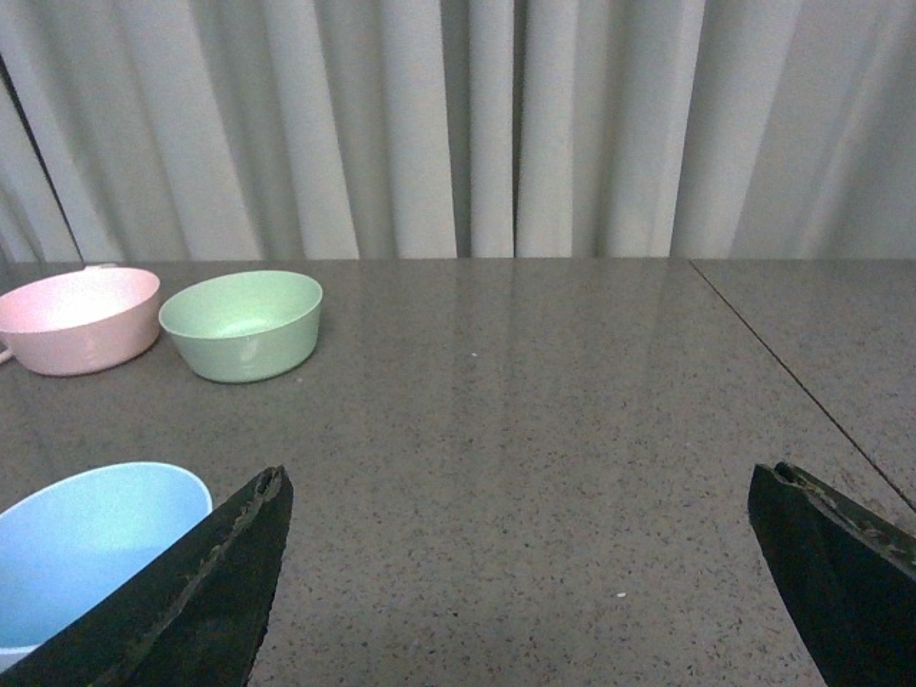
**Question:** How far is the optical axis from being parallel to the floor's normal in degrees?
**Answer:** 61

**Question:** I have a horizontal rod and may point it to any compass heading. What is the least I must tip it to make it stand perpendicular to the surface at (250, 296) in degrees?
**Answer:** 16

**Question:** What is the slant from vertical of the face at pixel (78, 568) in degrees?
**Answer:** 16

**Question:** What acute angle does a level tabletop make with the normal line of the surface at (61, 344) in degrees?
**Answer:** 14

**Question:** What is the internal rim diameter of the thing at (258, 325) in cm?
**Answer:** 11.3

